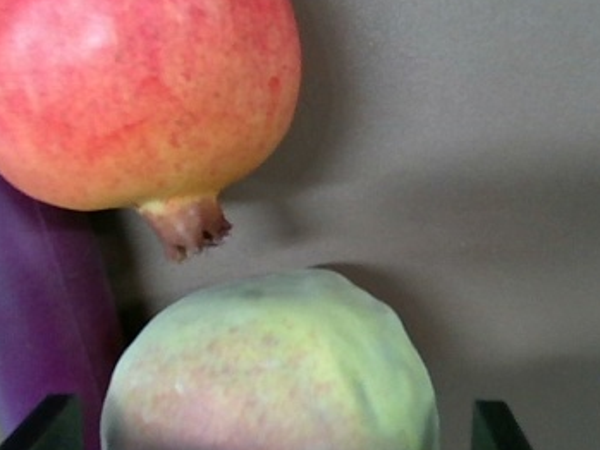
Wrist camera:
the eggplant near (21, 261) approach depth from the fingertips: 0.006 m
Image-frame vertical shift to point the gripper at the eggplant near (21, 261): Up
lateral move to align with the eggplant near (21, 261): Left 0.065 m
